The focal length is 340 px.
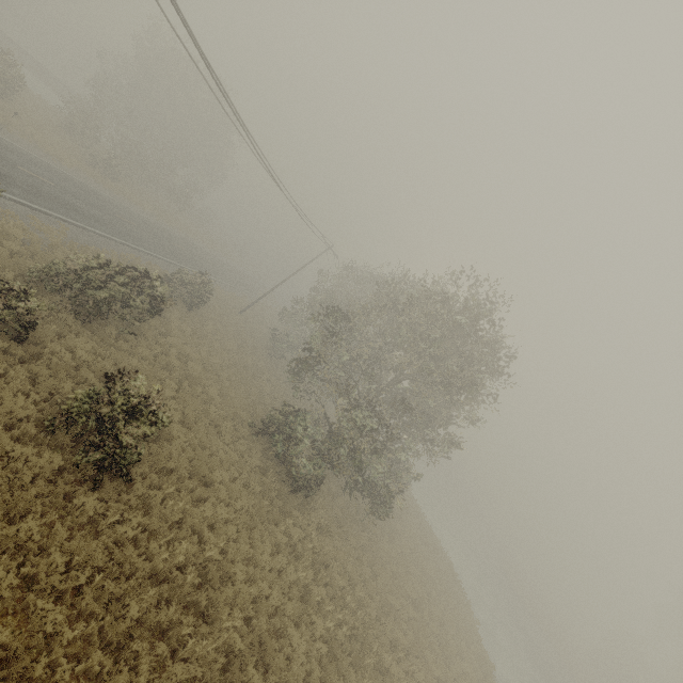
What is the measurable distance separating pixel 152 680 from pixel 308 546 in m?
8.19

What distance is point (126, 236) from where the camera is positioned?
25438 millimetres

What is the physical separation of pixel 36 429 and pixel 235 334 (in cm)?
2025

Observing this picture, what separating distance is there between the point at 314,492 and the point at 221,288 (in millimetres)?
27033

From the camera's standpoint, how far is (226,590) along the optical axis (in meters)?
10.5

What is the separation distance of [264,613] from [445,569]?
76.2 feet

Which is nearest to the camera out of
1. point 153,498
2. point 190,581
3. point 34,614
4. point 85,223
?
point 34,614

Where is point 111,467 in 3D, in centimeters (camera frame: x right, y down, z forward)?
(-657, 361, 976)

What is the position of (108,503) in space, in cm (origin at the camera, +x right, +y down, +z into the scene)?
(-648, 449, 948)

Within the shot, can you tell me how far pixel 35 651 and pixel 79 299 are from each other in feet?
39.7

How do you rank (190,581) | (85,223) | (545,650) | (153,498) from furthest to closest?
(545,650) → (85,223) → (153,498) → (190,581)

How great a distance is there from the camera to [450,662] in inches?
727

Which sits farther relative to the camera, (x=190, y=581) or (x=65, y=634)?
(x=190, y=581)

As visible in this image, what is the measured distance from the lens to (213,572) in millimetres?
10242

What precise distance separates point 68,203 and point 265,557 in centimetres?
2361

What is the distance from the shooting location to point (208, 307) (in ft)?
94.8

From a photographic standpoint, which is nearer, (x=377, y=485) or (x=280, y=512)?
(x=280, y=512)

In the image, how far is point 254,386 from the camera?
24516 millimetres

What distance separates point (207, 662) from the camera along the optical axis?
848cm

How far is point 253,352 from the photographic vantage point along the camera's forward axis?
29.6m

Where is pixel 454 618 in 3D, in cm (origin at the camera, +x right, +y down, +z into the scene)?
(742, 1826, 2252)

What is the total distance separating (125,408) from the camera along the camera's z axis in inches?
361

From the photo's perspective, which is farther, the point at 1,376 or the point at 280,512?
the point at 280,512
